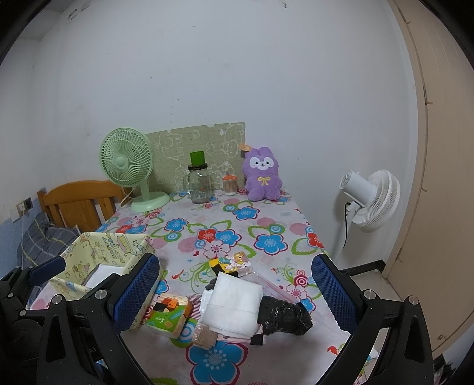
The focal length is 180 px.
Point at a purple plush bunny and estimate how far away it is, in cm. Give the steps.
Location: (260, 165)
Endpoints: (246, 177), (277, 172)
Size in the image = sqrt((277 - 246)^2 + (177 - 172)^2) = 31 px
Real size: about 12.1 cm
Distance from the camera = focal length * real size / size in the image = 180 * 12.1 / 31 = 70.3 cm
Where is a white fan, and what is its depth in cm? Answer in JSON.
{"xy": [374, 195], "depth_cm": 59.2}
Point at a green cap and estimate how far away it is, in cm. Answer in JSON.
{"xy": [198, 159], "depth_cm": 62.4}
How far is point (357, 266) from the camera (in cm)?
104.4
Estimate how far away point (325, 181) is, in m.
0.786
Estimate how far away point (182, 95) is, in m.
0.638
